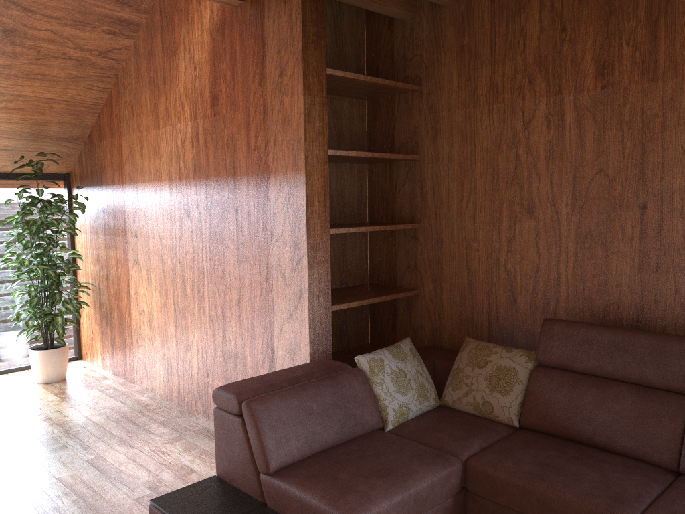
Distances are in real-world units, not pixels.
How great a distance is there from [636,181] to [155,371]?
3.15m

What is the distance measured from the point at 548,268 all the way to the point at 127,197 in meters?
2.85

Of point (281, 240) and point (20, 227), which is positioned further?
point (20, 227)

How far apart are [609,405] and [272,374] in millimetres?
1369

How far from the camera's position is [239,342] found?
3255mm

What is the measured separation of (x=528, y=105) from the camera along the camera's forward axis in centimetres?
282

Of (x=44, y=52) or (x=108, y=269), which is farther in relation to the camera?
(x=108, y=269)

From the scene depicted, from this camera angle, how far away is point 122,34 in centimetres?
375

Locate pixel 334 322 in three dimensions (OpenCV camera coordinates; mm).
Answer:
(-103, 365, 3503)

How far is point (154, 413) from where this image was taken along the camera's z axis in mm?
3679

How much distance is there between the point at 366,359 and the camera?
8.76 feet

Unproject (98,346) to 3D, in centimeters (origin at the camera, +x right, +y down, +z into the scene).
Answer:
(-202, 68, 471)

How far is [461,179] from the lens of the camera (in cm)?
313

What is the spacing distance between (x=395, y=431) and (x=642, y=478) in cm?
96

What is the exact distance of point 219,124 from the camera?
10.6 ft

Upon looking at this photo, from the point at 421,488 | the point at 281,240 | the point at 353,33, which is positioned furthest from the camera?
the point at 353,33

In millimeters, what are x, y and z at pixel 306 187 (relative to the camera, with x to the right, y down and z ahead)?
(-214, -336, 2746)

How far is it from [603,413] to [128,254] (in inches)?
127

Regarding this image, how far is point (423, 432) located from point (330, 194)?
1.50m

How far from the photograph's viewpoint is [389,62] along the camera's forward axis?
3.42m

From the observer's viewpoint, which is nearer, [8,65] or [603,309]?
[603,309]

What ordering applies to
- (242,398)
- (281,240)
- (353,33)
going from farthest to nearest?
(353,33) → (281,240) → (242,398)

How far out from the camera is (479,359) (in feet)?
9.05
